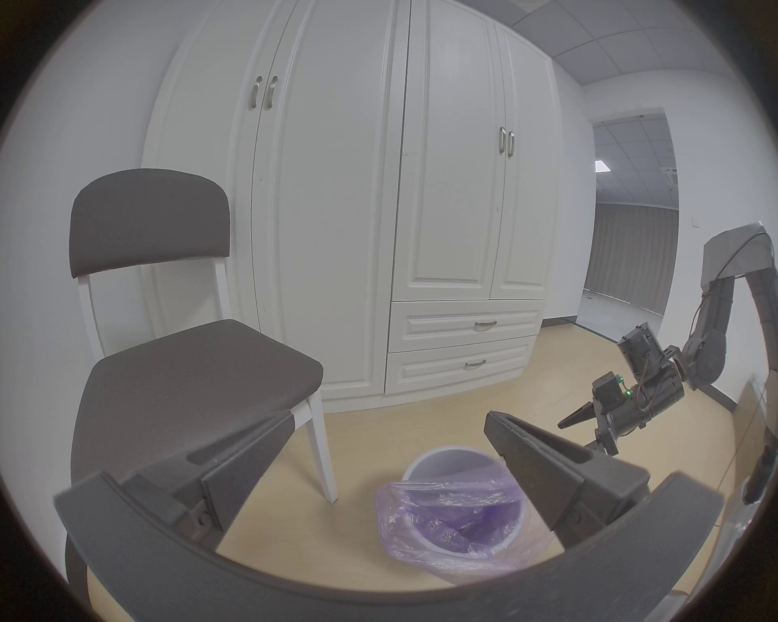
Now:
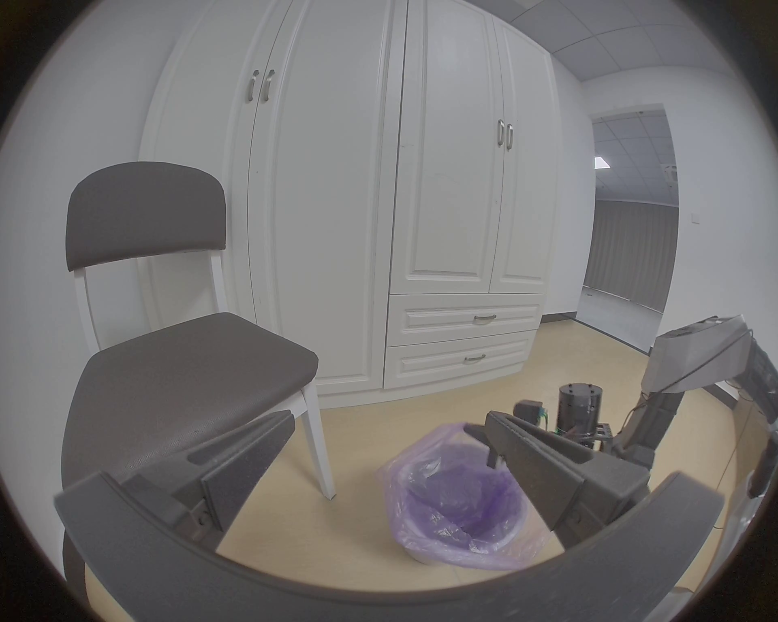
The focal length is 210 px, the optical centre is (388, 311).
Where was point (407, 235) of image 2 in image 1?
[409, 243]
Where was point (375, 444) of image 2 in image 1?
[376, 449]
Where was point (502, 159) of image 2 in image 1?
[503, 166]
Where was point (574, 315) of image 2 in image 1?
[574, 319]
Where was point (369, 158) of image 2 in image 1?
[371, 166]
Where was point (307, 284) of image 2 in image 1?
[310, 291]
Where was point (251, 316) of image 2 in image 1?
[254, 322]
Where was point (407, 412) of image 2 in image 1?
[408, 417]
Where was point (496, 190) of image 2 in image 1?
[497, 197]
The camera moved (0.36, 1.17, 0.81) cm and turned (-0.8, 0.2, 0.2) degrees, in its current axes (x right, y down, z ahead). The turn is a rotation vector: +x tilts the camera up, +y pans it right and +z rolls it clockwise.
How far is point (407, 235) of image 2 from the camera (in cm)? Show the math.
Match in image 1: (409, 243)
Lens distortion: small
Corrected for the turn = (409, 243) rotated by (0.8, -0.2, -0.2) degrees = (408, 240)
Disparity in y = 240 - 235 = 5 px, too small to triangulate
Depth by eye ≈ 59.8 cm
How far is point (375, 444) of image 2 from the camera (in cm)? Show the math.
Match in image 1: (376, 449)
Lens distortion: too large to triangulate
Depth by eye ≈ 60.9 cm
